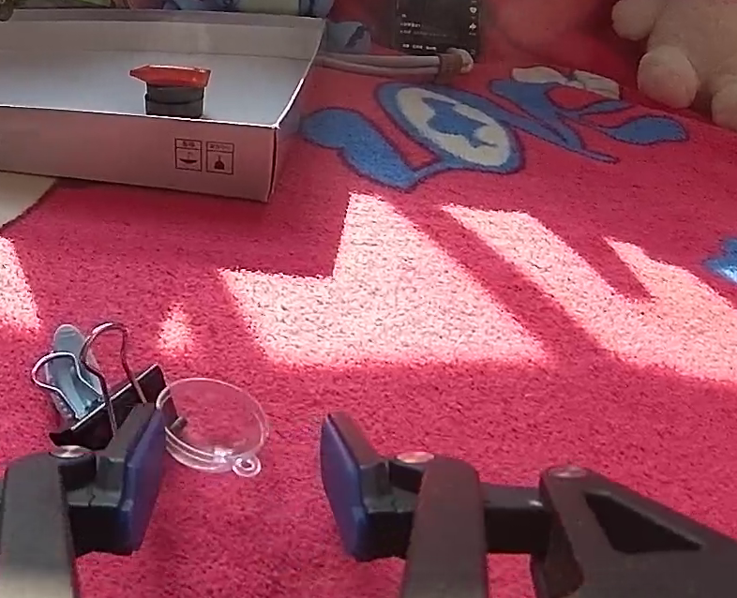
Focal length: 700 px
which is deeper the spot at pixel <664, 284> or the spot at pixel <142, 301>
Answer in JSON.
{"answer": "spot at pixel <664, 284>"}

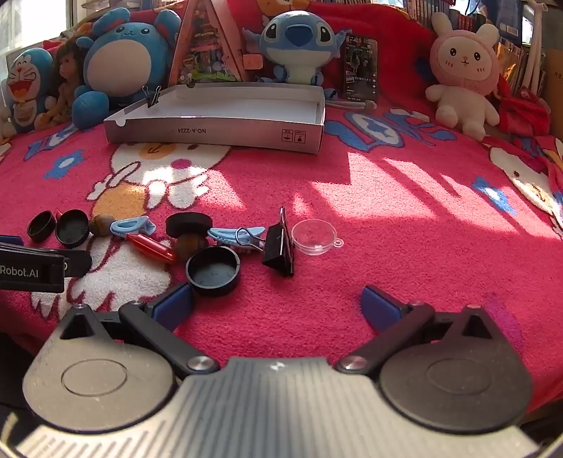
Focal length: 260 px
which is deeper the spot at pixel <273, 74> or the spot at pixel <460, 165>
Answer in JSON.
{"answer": "spot at pixel <273, 74>"}

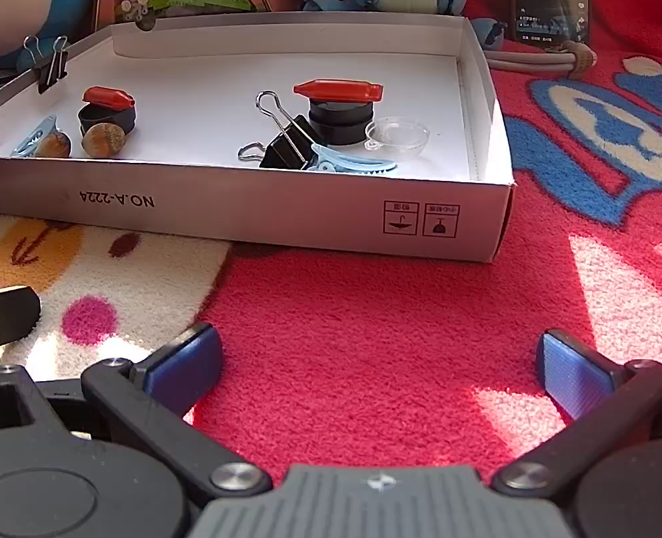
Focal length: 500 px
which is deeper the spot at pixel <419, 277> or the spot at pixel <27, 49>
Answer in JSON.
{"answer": "spot at pixel <27, 49>"}

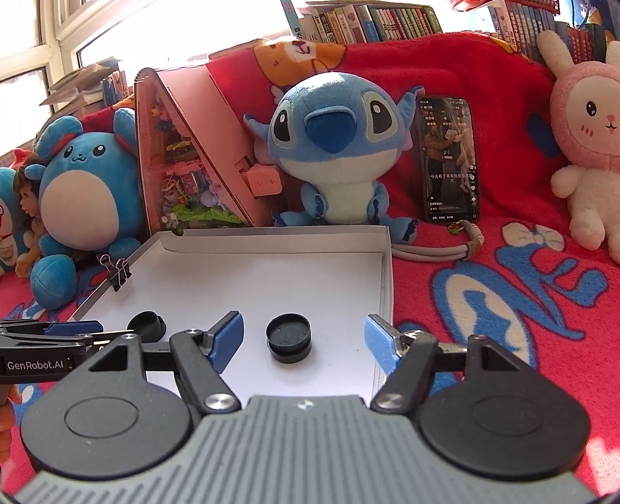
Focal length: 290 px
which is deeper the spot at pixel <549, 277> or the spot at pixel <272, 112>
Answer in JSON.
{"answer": "spot at pixel <272, 112>"}

